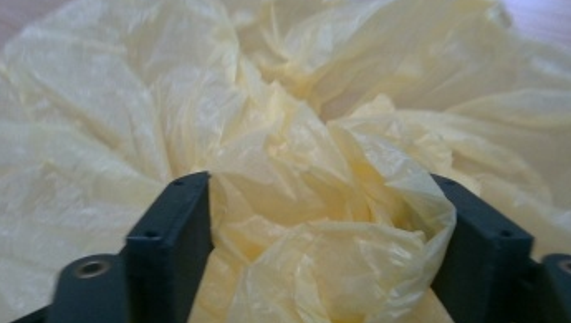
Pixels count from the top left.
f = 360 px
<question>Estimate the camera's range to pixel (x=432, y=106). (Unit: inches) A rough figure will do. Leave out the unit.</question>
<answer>7</answer>
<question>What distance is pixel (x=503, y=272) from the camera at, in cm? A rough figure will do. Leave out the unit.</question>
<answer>7</answer>
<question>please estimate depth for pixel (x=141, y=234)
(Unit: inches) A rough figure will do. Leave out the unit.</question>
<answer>3</answer>
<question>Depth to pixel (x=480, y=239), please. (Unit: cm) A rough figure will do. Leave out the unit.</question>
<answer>7</answer>
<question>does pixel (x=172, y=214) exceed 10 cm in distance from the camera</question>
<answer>No.</answer>
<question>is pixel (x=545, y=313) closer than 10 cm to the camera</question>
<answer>Yes.</answer>
